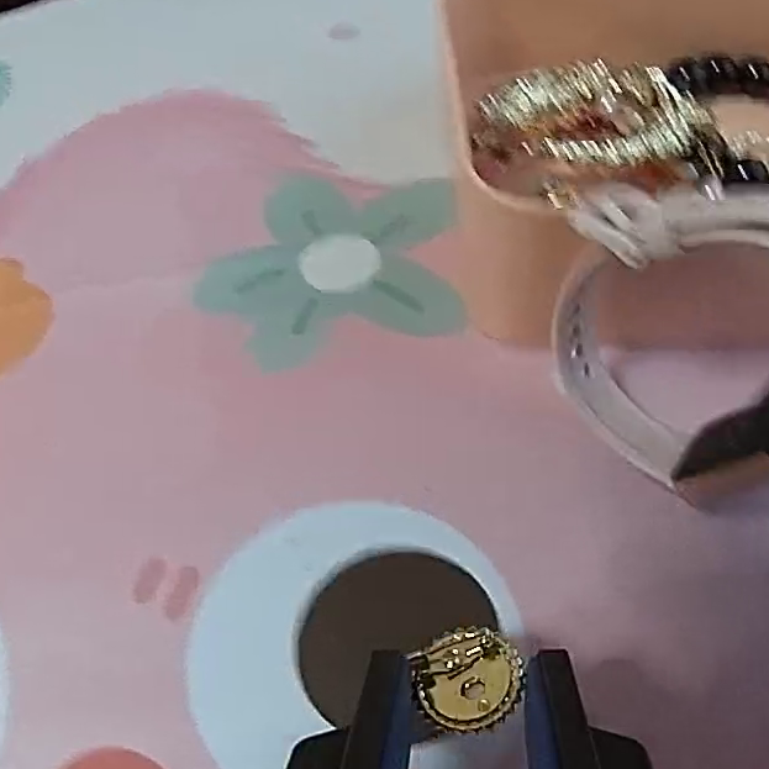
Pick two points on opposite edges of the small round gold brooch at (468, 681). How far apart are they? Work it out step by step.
True size ≈ 1.9 cm
Edges: (459, 629), (478, 732)
Apparent size = sqrt((478 - 459)^2 + (732 - 629)^2) = 105 px
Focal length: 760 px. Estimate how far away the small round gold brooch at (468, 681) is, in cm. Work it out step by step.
Depth = focal length * true size / apparent size = 760 * 1.9 / 105 = 13.8 cm
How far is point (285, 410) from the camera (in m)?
0.17
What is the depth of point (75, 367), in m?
0.18
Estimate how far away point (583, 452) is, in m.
0.17
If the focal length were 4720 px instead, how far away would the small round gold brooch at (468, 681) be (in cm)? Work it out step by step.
Depth = focal length * true size / apparent size = 4720 * 1.9 / 105 = 85.4 cm
